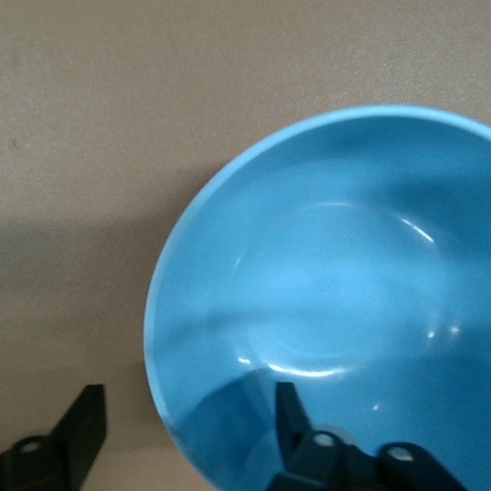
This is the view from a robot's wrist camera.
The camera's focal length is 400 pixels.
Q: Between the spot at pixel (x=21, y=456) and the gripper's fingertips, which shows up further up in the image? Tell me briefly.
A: The gripper's fingertips are further up in the image.
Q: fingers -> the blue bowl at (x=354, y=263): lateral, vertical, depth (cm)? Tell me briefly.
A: Travel 6.6 centimetres right, 5.7 centimetres up and 0.1 centimetres back.
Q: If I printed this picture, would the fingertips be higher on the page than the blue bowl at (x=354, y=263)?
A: No.
